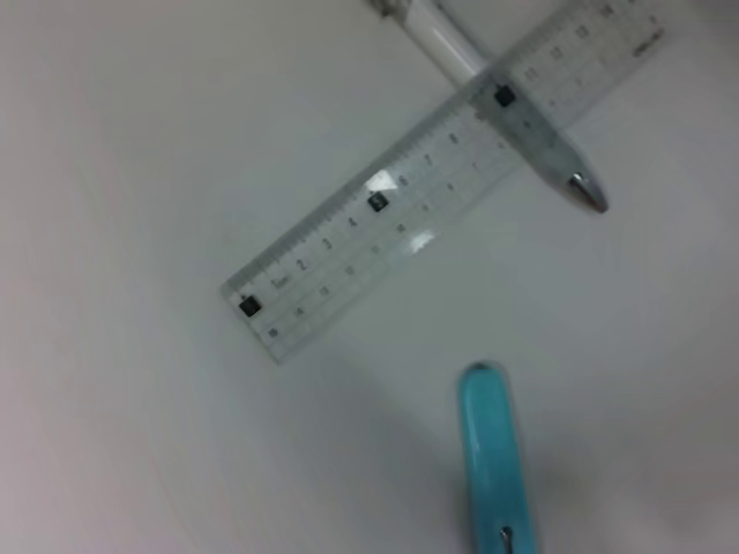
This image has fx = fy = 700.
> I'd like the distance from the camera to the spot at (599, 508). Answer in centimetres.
22.4 centimetres
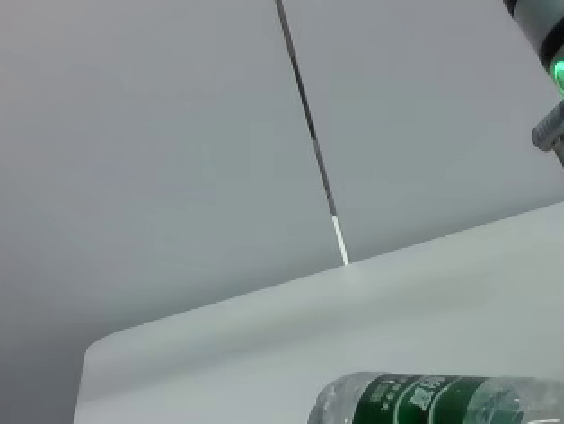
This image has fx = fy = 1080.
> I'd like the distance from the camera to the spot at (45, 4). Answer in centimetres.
80.9 centimetres
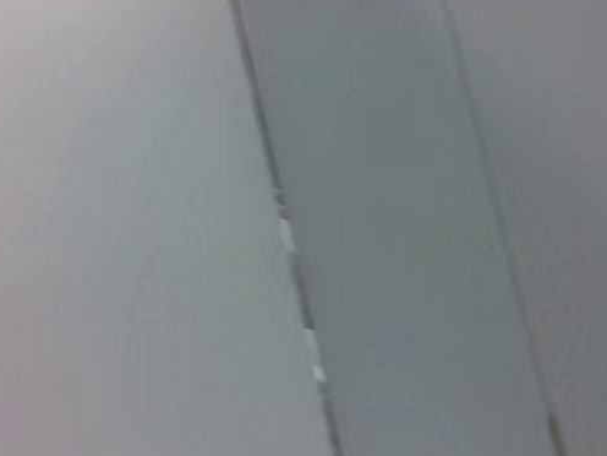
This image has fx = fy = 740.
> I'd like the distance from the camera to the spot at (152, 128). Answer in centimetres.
91.4 centimetres
